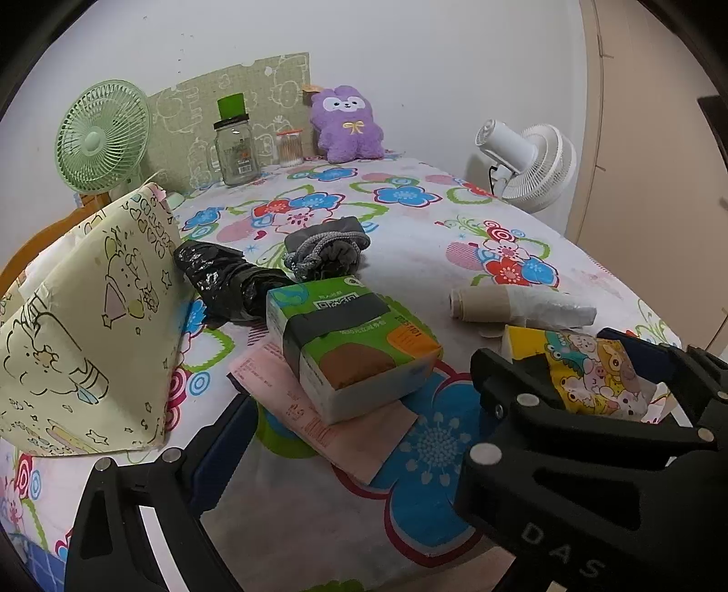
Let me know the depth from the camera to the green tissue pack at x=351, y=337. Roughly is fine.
11 cm
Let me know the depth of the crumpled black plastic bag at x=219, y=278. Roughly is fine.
16 cm
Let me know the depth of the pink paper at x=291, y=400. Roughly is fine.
12 cm
